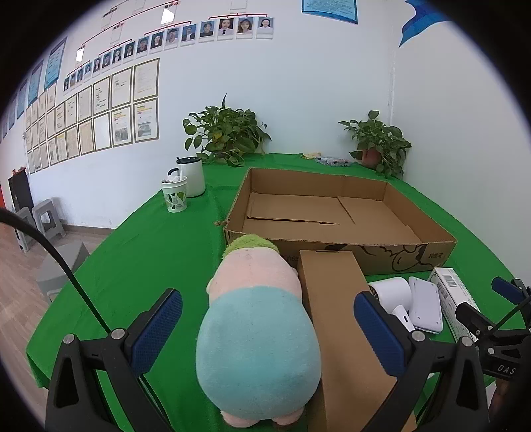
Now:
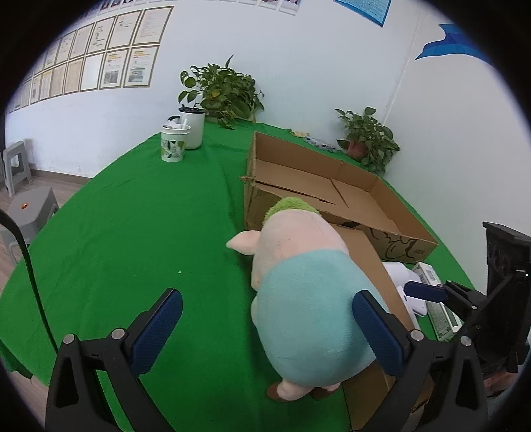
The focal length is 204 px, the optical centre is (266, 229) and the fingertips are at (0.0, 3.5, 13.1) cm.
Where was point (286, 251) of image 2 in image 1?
[213, 294]
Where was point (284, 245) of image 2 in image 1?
[213, 289]
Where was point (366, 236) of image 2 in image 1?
[354, 256]
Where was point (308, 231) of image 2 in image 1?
[236, 271]
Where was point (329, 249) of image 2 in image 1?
[251, 288]
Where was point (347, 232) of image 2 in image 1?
[328, 257]
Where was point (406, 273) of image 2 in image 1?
[406, 289]
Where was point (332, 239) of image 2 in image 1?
[259, 275]
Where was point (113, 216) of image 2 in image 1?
[122, 269]
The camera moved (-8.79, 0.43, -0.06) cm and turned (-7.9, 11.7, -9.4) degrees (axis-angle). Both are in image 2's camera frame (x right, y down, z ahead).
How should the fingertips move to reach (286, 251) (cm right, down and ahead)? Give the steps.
In image 1: (213, 294)
Lens distortion: small
With the camera's turn undone = (213, 294) rotated by (7.9, -11.7, 9.4) degrees = (160, 255)
Shift in x = 160 - 286 = -126 px
Pixels from centre = 160 - 266 = -106 px
Depth = (focal length * move right - pixels from centre * move ahead) / shift = (204 * (-8.79) - (-106) * (-0.06)) / (-126) = (-1793.16 - 6.36) / (-126) = -1799.52 / (-126) = 14.3 cm
Right of the camera = (x - centre x) * depth / focal length = (286 - 266) * 14.3 / 204 = 1.4 cm
Down from the camera = (y - centre y) * depth / focal length = (251 - 229) * 14.3 / 204 = 1.5 cm
Offset = (right, down, depth) - fingertips = (1.4, 1.5, 14.3) - (0.0, 3.5, 13.1) = (1.4, -2.0, 1.2) cm
Between the fingers? no
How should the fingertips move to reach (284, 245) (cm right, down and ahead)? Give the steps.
In image 1: (213, 289)
Lens distortion: small
With the camera's turn undone = (213, 289) rotated by (7.9, -11.7, 9.4) degrees = (160, 250)
Shift in x = 160 - 284 = -124 px
Pixels from centre = 160 - 266 = -106 px
Depth = (focal length * move right - pixels from centre * move ahead) / shift = (204 * (-8.79) - (-106) * (-0.06)) / (-124) = (-1793.16 - 6.36) / (-124) = -1799.52 / (-124) = 14.5 cm
Right of the camera = (x - centre x) * depth / focal length = (284 - 266) * 14.5 / 204 = 1.3 cm
Down from the camera = (y - centre y) * depth / focal length = (245 - 229) * 14.5 / 204 = 1.1 cm
Offset = (right, down, depth) - fingertips = (1.3, 1.1, 14.5) - (0.0, 3.5, 13.1) = (1.3, -2.4, 1.4) cm
Between the fingers? no
